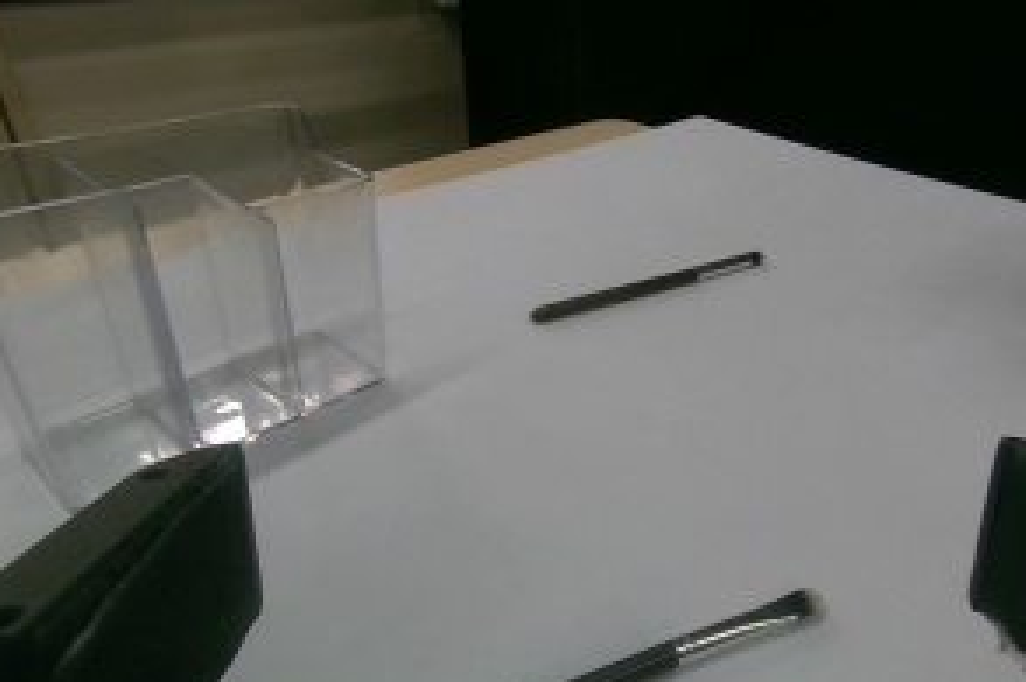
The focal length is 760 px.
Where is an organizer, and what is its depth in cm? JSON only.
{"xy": [166, 246], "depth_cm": 22.5}
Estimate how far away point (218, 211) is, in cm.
23.2
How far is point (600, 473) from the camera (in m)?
0.28
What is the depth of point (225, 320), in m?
0.25
